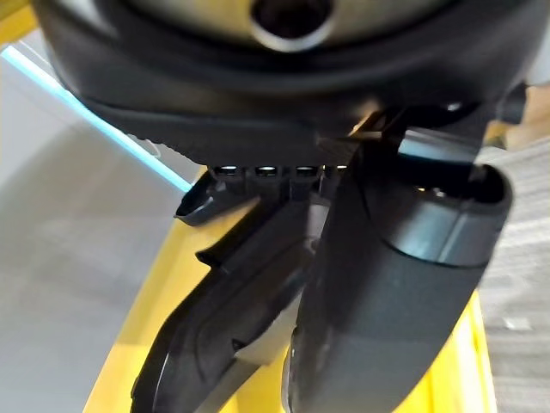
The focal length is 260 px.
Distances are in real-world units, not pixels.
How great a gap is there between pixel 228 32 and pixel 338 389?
0.316 feet

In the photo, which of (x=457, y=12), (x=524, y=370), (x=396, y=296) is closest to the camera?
(x=457, y=12)

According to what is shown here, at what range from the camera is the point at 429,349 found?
71mm

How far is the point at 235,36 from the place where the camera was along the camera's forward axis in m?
0.043

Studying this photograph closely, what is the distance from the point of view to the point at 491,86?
0.157 ft

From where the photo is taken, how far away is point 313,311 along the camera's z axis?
0.083 metres

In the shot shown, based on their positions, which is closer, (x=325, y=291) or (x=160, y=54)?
(x=160, y=54)

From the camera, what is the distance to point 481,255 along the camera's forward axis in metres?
0.058

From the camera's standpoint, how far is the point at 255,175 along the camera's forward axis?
0.396ft

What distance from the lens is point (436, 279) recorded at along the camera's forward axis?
6.1 cm

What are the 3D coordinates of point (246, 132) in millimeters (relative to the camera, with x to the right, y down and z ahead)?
(-9, -20, 62)

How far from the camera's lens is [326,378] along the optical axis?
3.21 inches

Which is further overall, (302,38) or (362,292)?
(362,292)

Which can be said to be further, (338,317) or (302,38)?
(338,317)

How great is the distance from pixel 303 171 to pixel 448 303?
0.076 metres

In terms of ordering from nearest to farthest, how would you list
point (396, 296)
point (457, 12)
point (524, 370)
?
point (457, 12), point (396, 296), point (524, 370)

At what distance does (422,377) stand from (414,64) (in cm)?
8.1

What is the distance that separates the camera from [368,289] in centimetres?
6.5

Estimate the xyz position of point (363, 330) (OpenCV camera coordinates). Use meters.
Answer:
(0.021, 0.030, 0.070)

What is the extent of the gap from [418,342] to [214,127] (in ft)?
0.248

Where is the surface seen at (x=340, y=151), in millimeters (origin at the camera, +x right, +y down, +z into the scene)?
(16, -19, 73)
